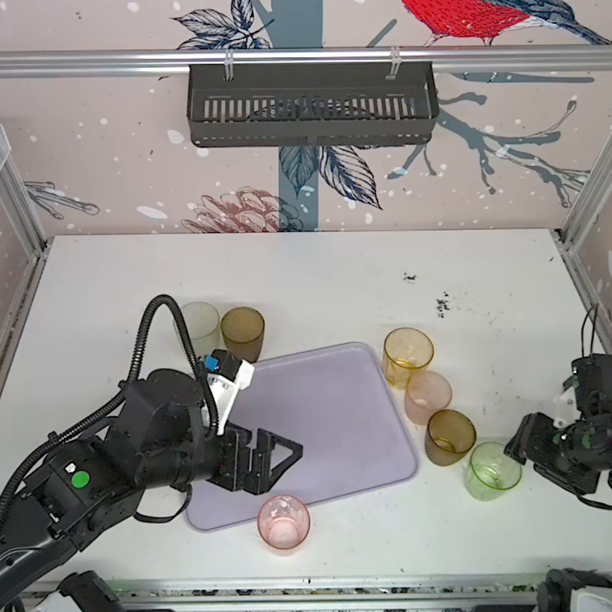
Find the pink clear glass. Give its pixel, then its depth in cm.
(284, 524), 83.8 cm
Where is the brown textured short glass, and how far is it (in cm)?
(450, 434), 89.4 cm
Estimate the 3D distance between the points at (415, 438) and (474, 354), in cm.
17.2
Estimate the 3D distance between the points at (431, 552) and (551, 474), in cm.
21.9
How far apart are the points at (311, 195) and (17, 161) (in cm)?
59.6
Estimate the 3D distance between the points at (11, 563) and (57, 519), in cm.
4.5
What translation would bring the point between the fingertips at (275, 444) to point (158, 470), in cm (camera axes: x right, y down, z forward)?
-11.7, -1.3, -13.9
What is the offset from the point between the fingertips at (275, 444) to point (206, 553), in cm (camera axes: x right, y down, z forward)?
-10.3, 20.1, 13.5
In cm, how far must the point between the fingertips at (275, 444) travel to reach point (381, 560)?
27.4
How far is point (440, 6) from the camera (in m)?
0.909
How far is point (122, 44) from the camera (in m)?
0.949
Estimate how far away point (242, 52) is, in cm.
93.6
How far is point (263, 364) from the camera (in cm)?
101.9
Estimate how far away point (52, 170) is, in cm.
113.3
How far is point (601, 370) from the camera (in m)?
0.640
